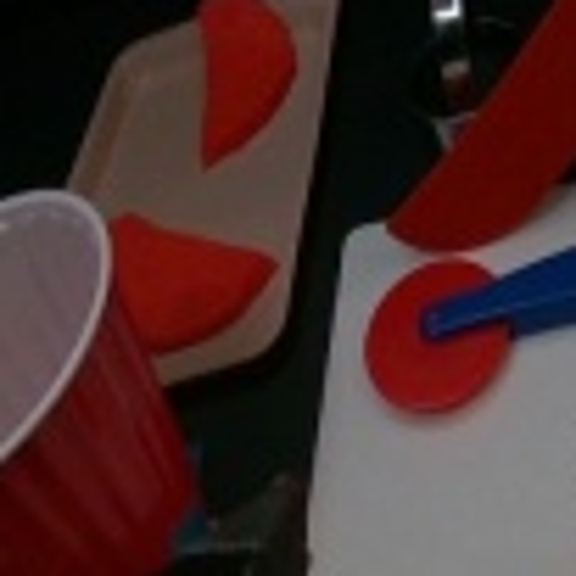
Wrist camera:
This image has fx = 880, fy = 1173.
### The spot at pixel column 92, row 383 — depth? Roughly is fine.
25 cm

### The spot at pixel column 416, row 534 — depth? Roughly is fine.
30 cm

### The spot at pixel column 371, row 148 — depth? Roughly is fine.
42 cm

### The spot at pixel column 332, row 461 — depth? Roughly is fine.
33 cm

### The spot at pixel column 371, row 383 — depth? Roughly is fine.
34 cm

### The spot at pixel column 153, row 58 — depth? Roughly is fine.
53 cm

